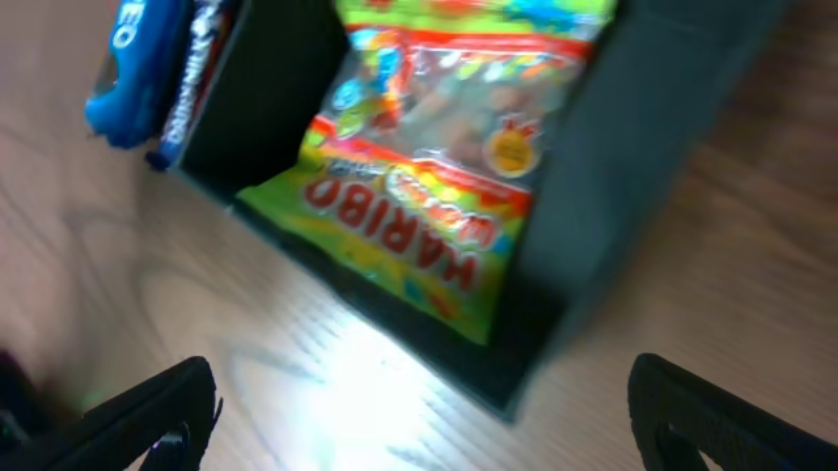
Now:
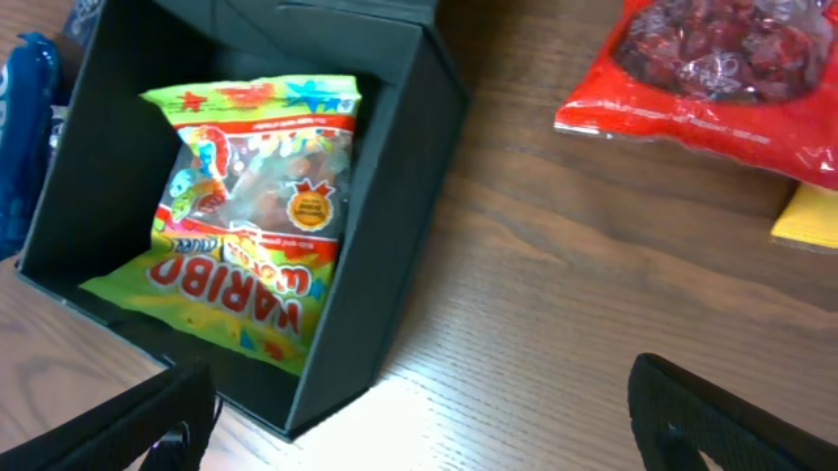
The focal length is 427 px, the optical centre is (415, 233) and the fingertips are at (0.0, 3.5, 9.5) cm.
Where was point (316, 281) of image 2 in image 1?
[502, 237]
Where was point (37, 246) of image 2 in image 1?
[198, 142]
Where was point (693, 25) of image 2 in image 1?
out of view
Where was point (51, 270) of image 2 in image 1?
[209, 172]
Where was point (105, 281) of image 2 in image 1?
[260, 194]
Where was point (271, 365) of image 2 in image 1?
[444, 324]
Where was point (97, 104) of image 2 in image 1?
out of view
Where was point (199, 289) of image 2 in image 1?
[357, 220]
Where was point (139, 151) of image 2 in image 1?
[306, 49]
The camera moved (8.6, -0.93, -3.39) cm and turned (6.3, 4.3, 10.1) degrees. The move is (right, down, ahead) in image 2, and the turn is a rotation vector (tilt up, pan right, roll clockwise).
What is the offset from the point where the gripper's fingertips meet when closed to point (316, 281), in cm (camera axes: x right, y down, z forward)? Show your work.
In image 1: (502, 237)
Lens distortion: small
With the camera's turn undone = (502, 237) rotated by (-6.3, -4.3, -10.1) degrees = (473, 271)
Parallax in x = 473 - 316 = 157 px
Pixels from centre = 473 - 415 = 58 px
Depth = (focal length × move right - pixels from centre × move ahead) / parallax = (427 × 8.6 - 58 × (-3.39)) / 157 = (3672.2 - (-196.62)) / 157 = 3868.82 / 157 = 24.6 cm
Right of the camera = (x - centre x) × depth / focal length = (316 - 415) × 24.6 / 427 = -5.7 cm
Down from the camera = (y - centre y) × depth / focal length = (281 - 233) × 24.6 / 427 = 2.8 cm
From the fingertips = (right, down, depth) - fingertips = (-5.7, 2.8, 24.6) - (0.0, 3.5, 9.5) = (-5.7, -0.7, 15.1) cm
If I closed now, would that point be between the fingertips? no
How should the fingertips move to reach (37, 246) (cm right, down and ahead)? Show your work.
In image 1: (198, 142)
Lens distortion: small
With the camera's turn undone = (198, 142) rotated by (-6.3, -4.3, -10.1) degrees = (150, 230)
Parallax in x = 150 - 37 = 113 px
Pixels from centre = 150 - 415 = -265 px
Depth = (focal length × move right - pixels from centre × move ahead) / parallax = (427 × 8.6 - (-265) × (-3.39)) / 113 = (3672.2 - 898.35) / 113 = 2773.85 / 113 = 24.5 cm
Right of the camera ≈ -22.0 cm
Down from the camera ≈ 0.8 cm
From the fingertips = (right, down, depth) - fingertips = (-22.0, 0.8, 24.5) - (0.0, 3.5, 9.5) = (-22.0, -2.7, 15.0) cm
If I closed now, would that point be between the fingertips? no
